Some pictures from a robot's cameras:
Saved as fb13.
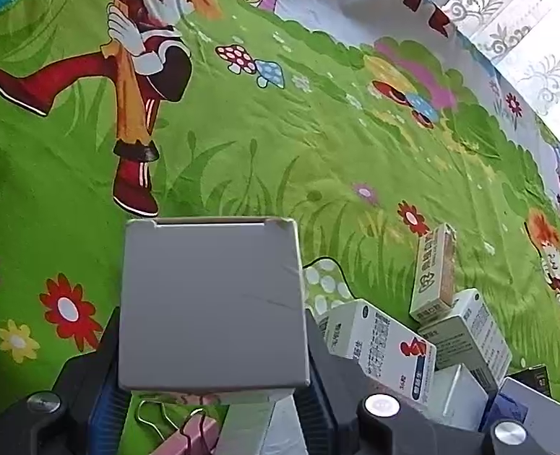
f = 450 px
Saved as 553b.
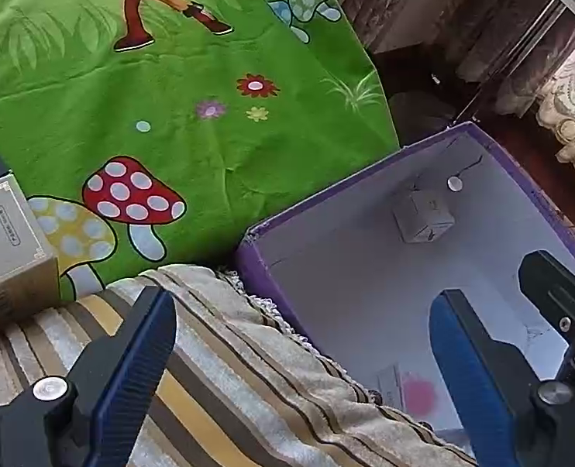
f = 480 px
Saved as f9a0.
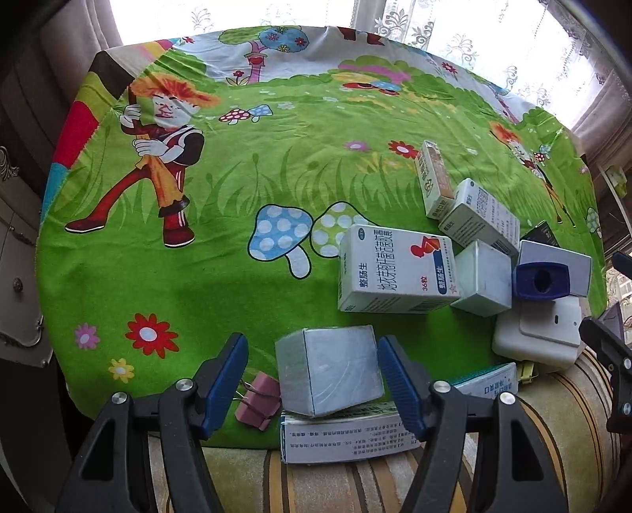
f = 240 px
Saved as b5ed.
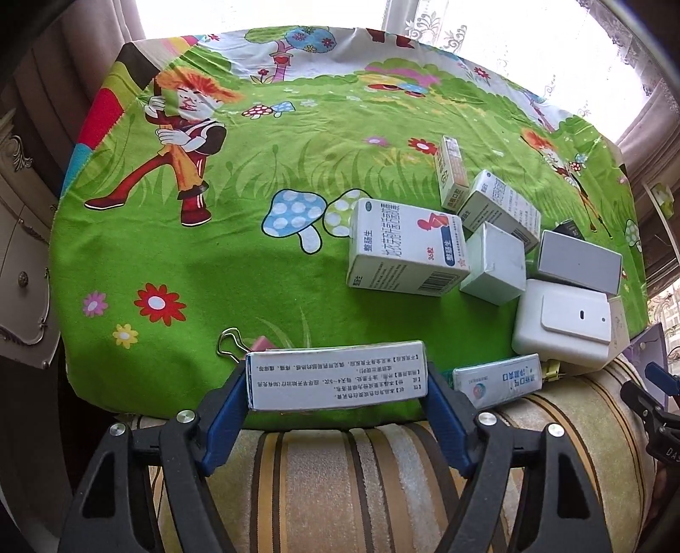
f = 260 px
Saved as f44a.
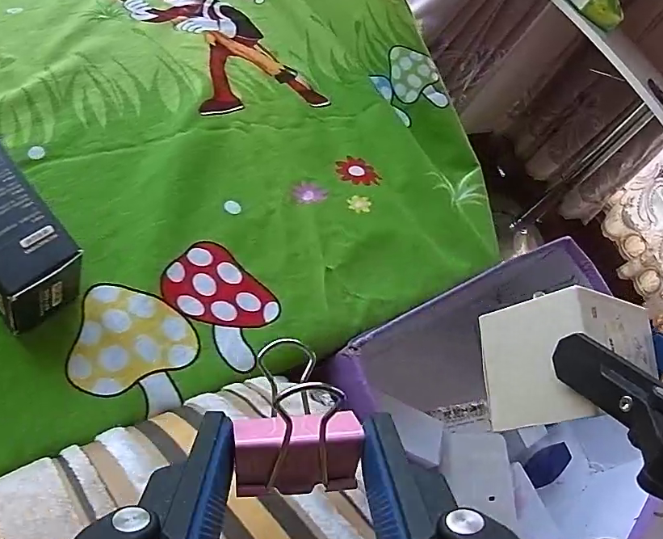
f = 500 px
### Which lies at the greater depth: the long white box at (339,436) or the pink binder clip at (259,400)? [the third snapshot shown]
The pink binder clip.

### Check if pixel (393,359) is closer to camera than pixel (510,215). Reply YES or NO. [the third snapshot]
YES.

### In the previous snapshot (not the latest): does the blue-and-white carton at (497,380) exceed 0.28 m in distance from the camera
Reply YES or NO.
NO.

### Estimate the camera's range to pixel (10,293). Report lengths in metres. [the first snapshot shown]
0.149 m.

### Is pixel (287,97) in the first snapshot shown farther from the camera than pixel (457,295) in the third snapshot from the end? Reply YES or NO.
YES.

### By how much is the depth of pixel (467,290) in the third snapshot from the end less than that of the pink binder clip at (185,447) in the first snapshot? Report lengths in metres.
0.033 m.

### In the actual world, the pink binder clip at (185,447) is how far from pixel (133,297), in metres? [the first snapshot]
0.117 m.

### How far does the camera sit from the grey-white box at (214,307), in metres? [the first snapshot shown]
0.093 m.

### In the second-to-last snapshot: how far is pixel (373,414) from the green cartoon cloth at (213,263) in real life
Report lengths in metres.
0.141 m.

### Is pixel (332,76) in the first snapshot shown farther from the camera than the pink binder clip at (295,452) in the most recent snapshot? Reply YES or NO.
YES.

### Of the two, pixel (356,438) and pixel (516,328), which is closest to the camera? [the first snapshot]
Pixel (356,438).

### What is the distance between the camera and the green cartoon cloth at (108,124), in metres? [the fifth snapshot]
0.278 m.

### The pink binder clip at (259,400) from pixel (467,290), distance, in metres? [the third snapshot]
0.149 m.

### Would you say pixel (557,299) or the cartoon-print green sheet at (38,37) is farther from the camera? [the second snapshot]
The cartoon-print green sheet at (38,37).

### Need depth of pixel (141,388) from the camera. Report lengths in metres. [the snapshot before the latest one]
0.121 m.

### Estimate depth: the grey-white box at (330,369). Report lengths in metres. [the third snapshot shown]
0.104 m.

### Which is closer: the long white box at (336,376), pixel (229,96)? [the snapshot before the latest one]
The long white box at (336,376).

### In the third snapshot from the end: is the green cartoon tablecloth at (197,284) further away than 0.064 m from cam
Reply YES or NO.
YES.

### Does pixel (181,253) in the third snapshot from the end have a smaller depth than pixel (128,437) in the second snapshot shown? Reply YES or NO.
NO.

